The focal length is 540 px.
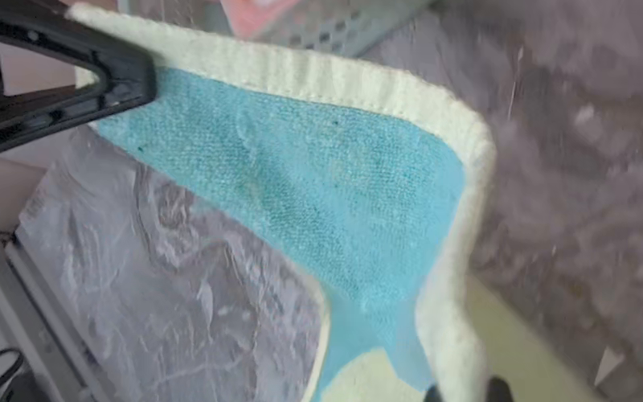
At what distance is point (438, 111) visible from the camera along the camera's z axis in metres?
0.14

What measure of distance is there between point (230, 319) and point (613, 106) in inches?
11.92

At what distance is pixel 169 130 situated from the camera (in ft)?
0.68

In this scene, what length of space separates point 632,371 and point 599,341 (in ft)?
0.07

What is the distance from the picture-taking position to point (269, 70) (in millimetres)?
176

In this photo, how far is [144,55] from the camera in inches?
7.39

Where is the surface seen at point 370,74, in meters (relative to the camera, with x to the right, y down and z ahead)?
(0.014, -0.035, 0.158)

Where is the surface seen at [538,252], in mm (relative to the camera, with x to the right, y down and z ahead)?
(125, 29, 302)

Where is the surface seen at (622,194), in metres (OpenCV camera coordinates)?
(0.168, -0.001, 0.277)

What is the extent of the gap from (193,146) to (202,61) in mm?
33

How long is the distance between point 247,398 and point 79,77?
0.27 meters

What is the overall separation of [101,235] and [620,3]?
47.4 centimetres

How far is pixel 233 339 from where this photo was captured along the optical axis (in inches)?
17.02

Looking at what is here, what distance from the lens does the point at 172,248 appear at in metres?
0.50

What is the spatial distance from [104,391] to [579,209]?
0.39 m

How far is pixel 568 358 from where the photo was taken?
11.06 inches

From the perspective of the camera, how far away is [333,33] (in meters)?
0.39

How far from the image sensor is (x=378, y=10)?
0.38 meters
